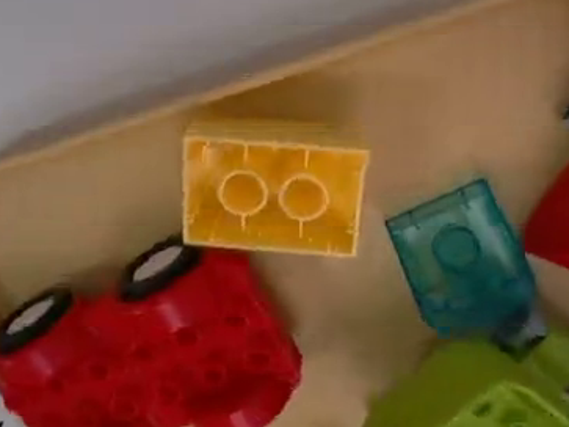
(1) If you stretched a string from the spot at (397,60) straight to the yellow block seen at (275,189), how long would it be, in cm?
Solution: 4.9 centimeters
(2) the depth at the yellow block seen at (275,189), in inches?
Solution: 6.5 inches
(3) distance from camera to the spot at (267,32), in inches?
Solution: 6.7 inches
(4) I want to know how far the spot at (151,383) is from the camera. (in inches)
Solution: 7.5 inches
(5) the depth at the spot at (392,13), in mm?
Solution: 163 millimeters
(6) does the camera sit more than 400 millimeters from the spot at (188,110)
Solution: no
